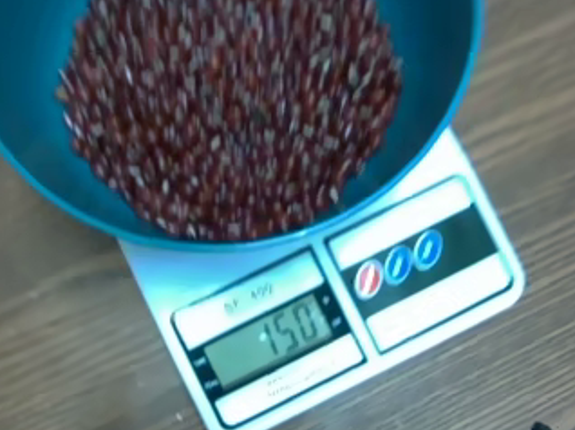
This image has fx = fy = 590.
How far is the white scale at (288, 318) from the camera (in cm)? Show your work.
True span: about 15.3 cm
Edges: (170, 348), (487, 198)
Span in the image = sqrt((487 - 170)^2 + (348 - 198)^2) = 351 px
Depth = focal length * true span / span in the image = 590 * 15.3 / 351 = 25.7 cm
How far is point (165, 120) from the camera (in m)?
0.230
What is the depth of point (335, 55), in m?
0.230
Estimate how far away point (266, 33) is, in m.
0.236
